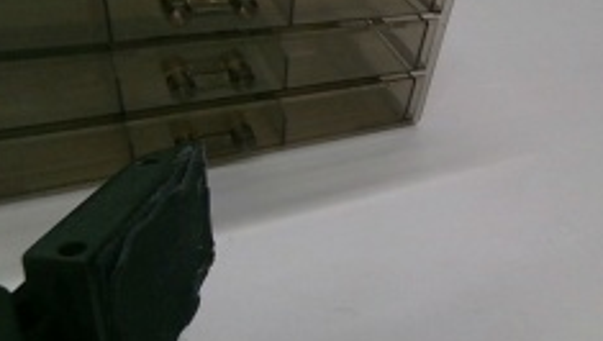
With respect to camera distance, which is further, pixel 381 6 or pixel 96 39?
pixel 381 6

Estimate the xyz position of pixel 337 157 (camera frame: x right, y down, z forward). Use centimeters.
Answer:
(2.0, -0.7, 28.7)

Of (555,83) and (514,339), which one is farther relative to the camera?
(555,83)

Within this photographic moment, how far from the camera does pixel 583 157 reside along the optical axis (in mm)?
306

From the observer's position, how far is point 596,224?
27.0cm

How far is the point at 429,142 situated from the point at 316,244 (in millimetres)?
98

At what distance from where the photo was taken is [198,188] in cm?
9.5

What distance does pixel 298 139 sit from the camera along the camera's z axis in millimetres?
289

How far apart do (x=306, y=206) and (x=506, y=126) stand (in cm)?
13.9

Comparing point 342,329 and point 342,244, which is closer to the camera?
point 342,329

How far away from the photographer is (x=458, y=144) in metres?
0.304

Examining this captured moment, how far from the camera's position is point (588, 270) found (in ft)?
0.815

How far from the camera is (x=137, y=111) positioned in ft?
0.802

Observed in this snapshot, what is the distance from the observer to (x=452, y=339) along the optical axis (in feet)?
0.719

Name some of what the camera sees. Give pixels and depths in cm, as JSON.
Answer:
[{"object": "drawer box", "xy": [150, 44], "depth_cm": 22.6}]

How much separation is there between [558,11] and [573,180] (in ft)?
0.675

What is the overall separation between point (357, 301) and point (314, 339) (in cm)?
2.5

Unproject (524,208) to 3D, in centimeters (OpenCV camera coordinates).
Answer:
(11.5, 2.0, 27.4)
